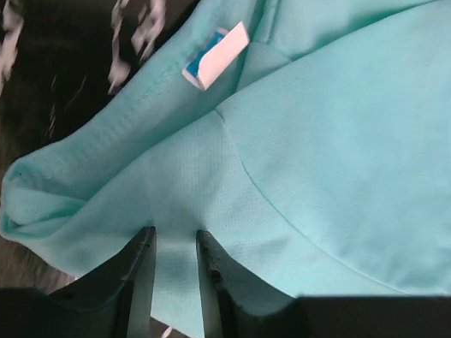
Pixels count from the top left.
If we only count the gripper's forward direction, how far is the white tag from the fingertips?
1. 10.7 centimetres
2. 5.1 centimetres
3. 2.4 centimetres
Answer: 2. 5.1 centimetres
Tool tip moves 7.6 centimetres along its heading. Still short of the teal fabric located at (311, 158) afterwards?
1. Yes
2. No
Answer: 2. No
Figure out whether the teal fabric lies left or right of the hand.
1. right
2. left
Answer: 1. right
Could you work out how far sideways the hand has to go to line up with the white tag?
Answer: 2.0 centimetres right
